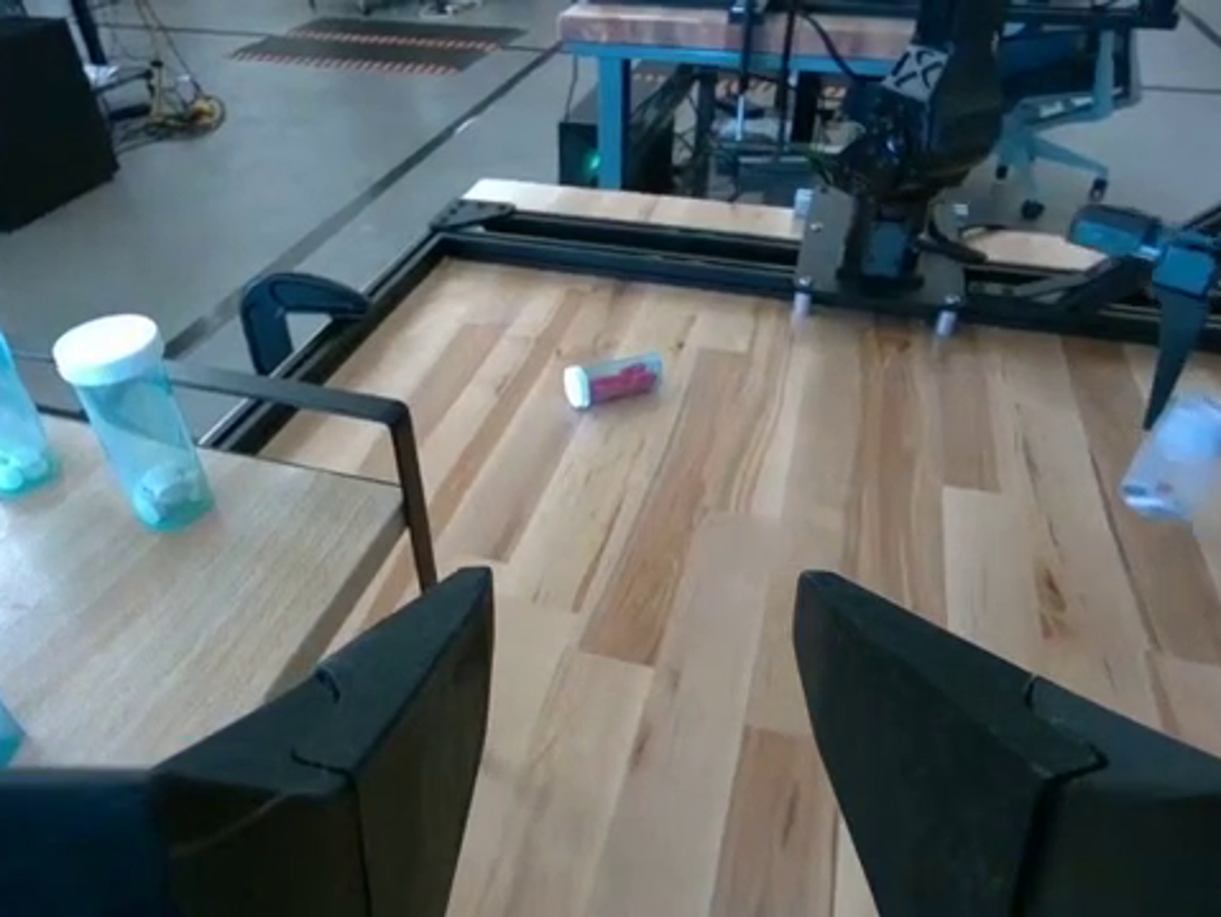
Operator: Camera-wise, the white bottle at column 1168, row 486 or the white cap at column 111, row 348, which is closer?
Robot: the white cap
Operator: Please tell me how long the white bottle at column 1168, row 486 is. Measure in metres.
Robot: 0.071 m
